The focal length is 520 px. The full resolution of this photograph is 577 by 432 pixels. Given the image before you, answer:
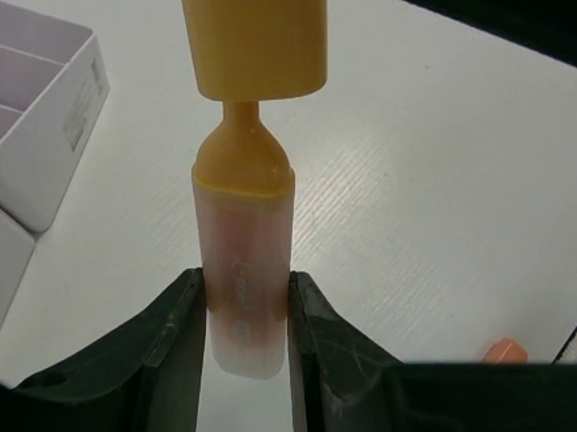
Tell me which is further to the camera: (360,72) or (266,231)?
(360,72)

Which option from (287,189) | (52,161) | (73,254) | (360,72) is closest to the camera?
(287,189)

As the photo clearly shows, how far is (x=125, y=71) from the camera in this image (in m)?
0.439

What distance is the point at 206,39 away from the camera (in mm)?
93

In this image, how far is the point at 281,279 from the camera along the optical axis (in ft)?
0.442

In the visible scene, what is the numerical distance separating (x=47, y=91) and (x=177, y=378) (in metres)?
0.274

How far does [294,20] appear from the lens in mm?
90

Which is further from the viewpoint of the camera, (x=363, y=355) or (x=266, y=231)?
(x=266, y=231)

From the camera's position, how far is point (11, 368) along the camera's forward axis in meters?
0.355

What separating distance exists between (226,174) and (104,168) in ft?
1.084

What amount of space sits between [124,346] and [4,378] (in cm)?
32.7

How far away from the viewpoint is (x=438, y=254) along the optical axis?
1.421 ft

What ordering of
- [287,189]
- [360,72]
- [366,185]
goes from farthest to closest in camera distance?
[360,72] → [366,185] → [287,189]

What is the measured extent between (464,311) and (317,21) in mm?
373

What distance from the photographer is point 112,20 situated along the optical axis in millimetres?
451

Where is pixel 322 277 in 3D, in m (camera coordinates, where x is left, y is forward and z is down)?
(-0.026, 0.411, 0.048)

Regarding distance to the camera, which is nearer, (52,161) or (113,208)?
(52,161)

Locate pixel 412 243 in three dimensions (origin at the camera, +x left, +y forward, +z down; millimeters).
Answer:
(-102, 432, 23)

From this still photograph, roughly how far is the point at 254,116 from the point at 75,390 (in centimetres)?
6.3

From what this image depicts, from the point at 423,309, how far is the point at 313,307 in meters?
0.326

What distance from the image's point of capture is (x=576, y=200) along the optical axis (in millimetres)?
469

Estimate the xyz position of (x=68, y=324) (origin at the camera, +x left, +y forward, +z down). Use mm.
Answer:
(161, 371, 80)

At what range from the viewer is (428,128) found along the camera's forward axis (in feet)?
1.537
